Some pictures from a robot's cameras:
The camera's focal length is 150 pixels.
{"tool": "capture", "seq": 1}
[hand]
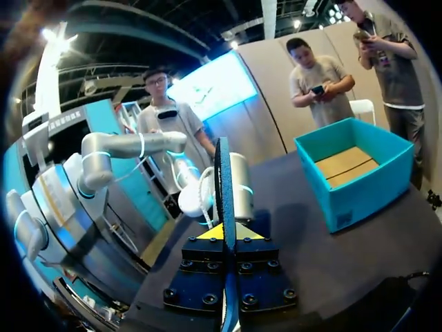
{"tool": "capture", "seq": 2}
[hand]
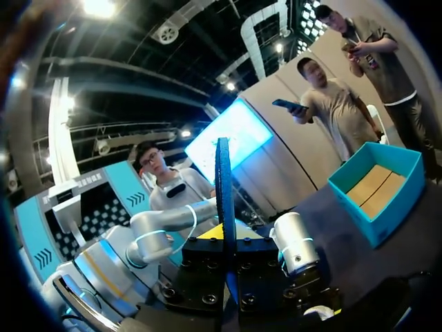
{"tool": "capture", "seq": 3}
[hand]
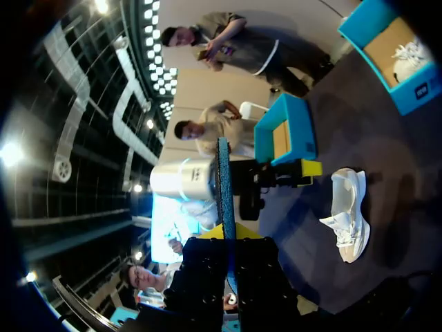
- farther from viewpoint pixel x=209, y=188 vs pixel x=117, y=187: pixel x=117, y=187
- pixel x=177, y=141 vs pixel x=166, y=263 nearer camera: pixel x=166, y=263
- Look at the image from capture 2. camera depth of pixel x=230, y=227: 0.09 m
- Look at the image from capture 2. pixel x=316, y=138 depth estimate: 1.75 m
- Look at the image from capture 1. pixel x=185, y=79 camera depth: 1.50 m
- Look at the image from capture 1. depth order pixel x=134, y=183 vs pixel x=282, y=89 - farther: pixel x=134, y=183
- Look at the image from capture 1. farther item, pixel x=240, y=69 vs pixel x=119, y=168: pixel x=119, y=168
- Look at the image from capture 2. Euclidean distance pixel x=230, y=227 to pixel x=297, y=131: 1.97 m
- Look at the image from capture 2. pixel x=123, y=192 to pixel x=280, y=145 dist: 2.67 m
